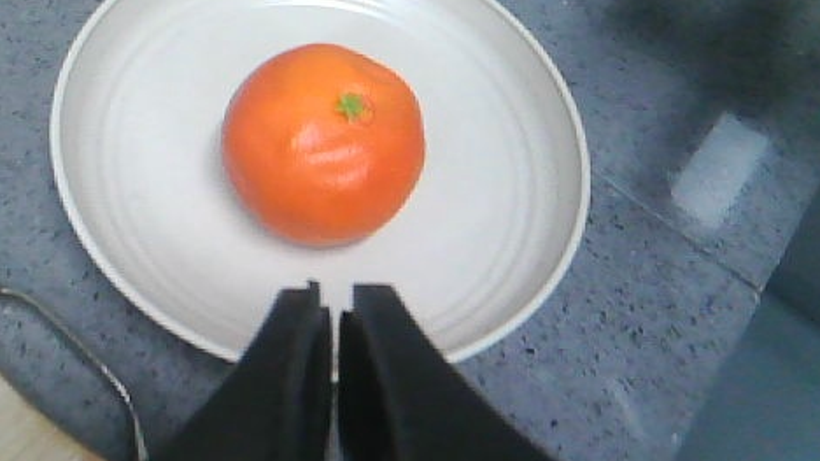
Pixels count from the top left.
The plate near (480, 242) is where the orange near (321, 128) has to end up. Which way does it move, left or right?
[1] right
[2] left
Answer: 1
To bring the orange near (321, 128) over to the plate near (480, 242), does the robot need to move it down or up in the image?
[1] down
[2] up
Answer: 1
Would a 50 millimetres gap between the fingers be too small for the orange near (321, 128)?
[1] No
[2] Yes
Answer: 2
